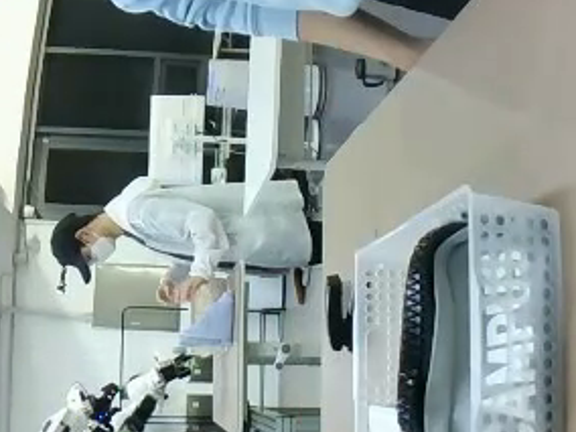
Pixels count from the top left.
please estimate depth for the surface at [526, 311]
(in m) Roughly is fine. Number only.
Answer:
0.47
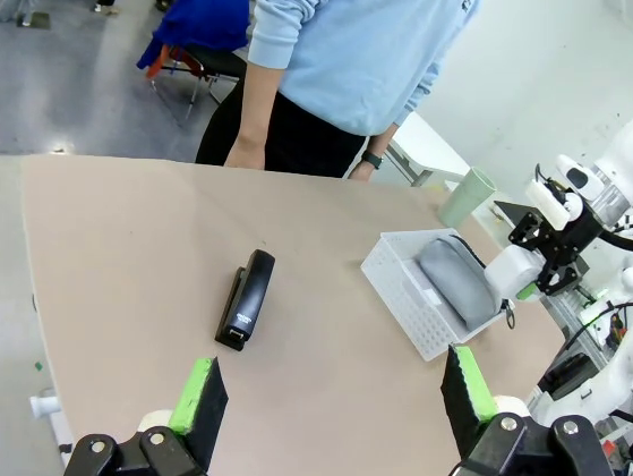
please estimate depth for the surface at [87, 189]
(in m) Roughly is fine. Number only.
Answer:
0.46
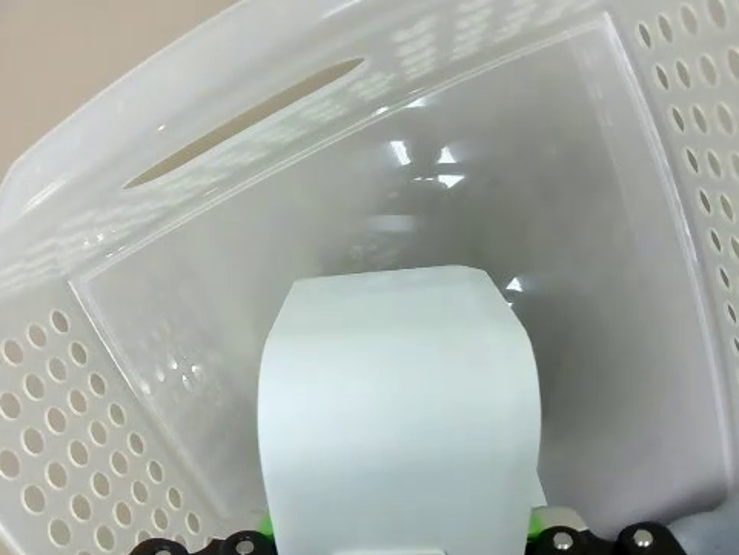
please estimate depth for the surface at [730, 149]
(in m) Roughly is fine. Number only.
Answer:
0.11
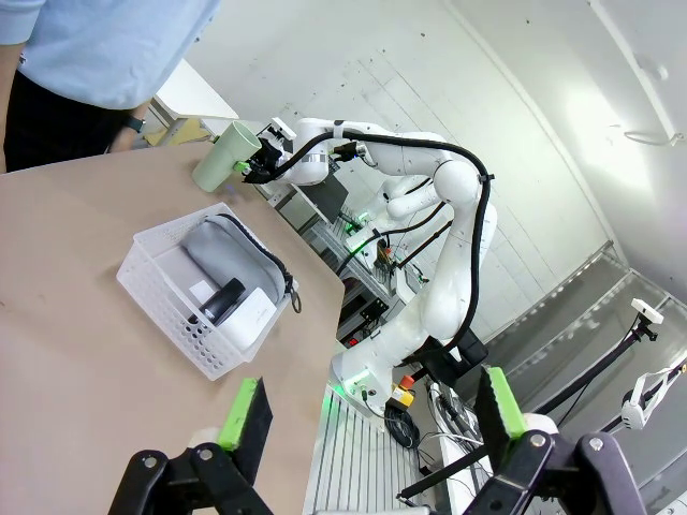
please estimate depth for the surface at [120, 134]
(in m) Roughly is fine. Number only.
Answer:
0.68
